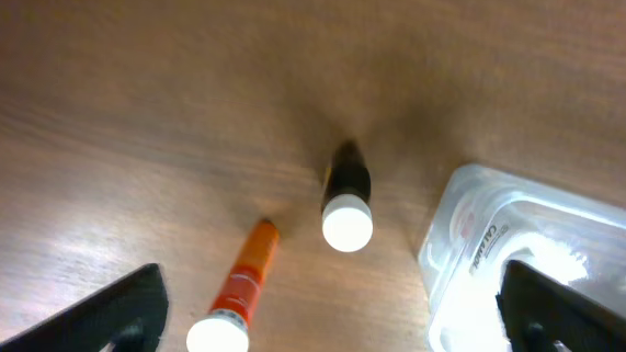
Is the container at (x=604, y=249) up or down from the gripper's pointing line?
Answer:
Down.
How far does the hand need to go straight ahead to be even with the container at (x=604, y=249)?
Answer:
18.8 centimeters.
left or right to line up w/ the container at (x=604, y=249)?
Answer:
Right.
